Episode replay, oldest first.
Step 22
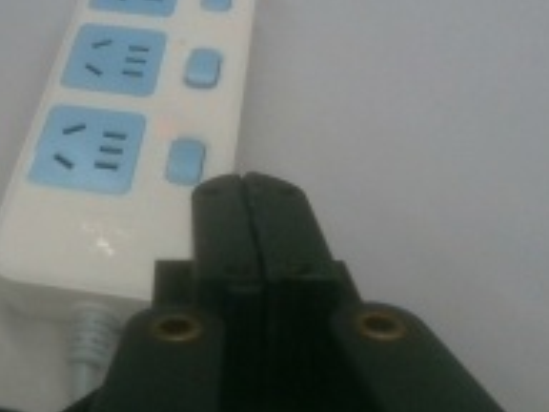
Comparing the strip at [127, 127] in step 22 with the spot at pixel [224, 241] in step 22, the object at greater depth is the strip at [127, 127] in step 22.
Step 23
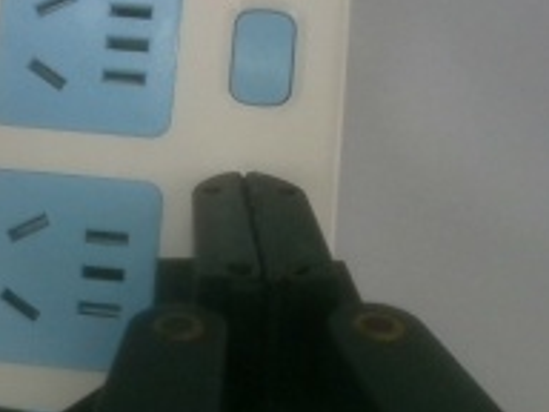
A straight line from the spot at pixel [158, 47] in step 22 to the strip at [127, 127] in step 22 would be 0.040m long.
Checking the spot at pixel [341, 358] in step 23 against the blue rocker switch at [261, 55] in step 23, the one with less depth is the spot at pixel [341, 358] in step 23.
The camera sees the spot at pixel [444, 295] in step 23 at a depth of 0.146m.
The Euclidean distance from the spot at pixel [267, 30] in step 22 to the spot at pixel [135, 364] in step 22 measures 0.240m.
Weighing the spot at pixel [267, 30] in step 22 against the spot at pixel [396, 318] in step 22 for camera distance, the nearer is the spot at pixel [396, 318] in step 22.
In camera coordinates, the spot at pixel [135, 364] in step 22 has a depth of 0.065m.
